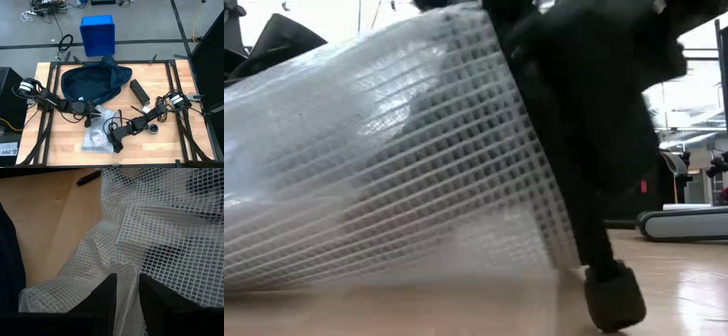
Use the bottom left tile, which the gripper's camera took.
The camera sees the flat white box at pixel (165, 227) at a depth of 16.0 cm.
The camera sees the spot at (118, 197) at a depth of 21.7 cm.
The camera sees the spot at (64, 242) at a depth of 18.0 cm.
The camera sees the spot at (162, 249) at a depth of 14.6 cm.
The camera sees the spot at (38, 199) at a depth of 23.6 cm.
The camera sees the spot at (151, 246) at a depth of 14.9 cm.
